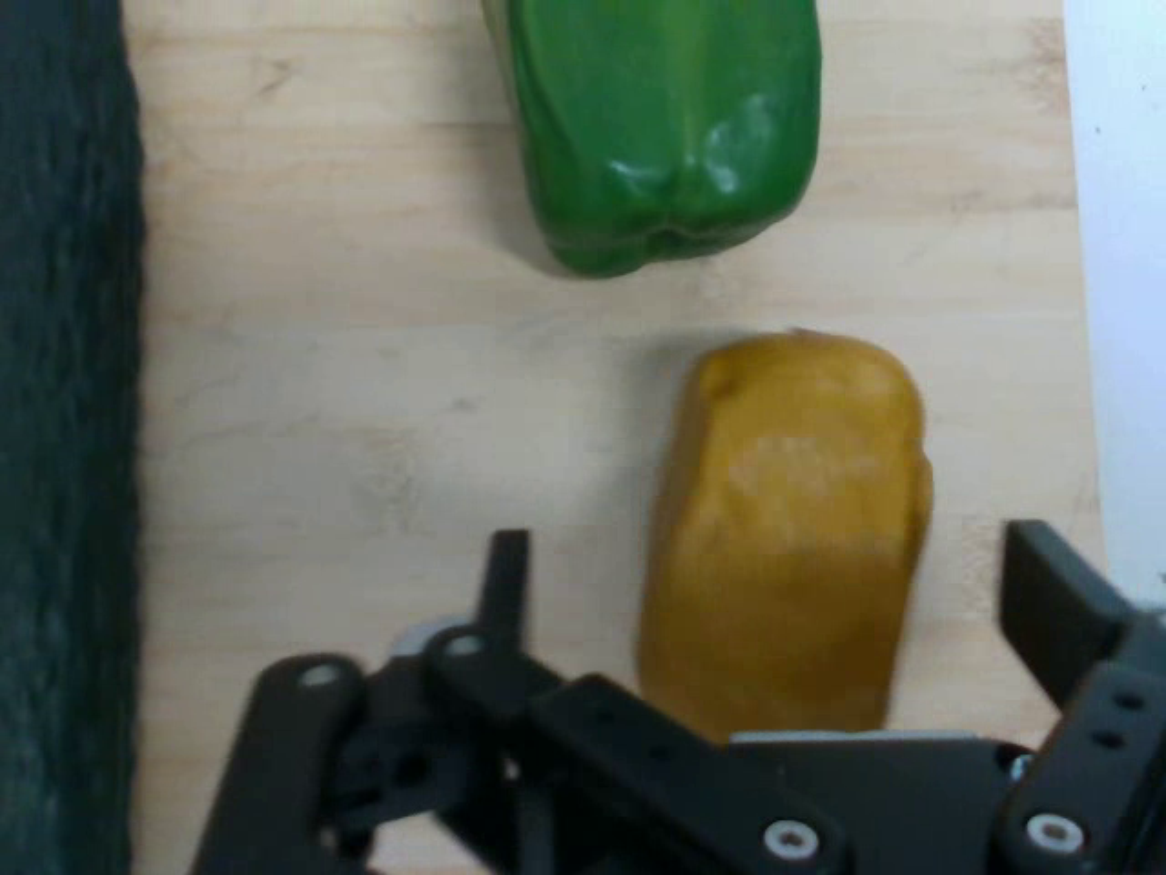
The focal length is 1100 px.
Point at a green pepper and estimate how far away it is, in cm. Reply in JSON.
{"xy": [665, 113], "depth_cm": 20.3}
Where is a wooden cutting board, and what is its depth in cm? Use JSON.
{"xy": [383, 383], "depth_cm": 25.2}
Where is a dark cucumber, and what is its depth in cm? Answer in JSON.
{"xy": [70, 146], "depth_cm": 22.7}
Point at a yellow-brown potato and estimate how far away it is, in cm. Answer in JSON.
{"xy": [791, 518], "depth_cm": 20.1}
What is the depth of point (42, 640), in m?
0.21
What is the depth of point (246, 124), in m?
0.26
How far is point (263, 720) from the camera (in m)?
0.12
